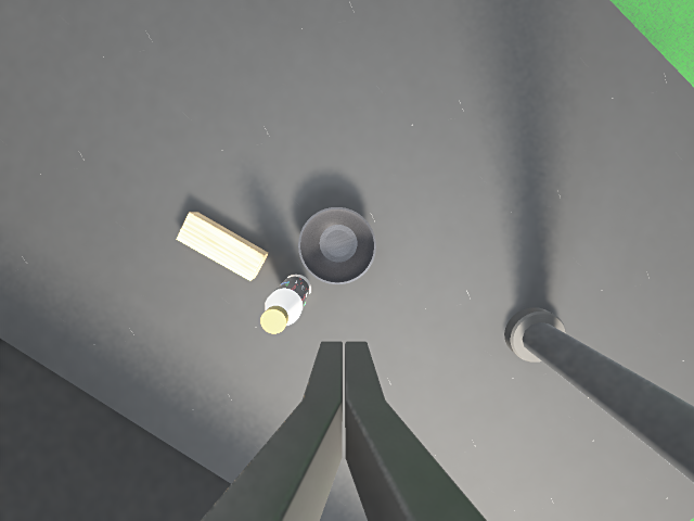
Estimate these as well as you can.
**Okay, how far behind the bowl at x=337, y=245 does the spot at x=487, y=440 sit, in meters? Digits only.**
0.066

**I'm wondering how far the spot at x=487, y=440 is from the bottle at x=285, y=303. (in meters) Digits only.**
0.467

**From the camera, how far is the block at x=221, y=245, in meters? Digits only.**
0.406

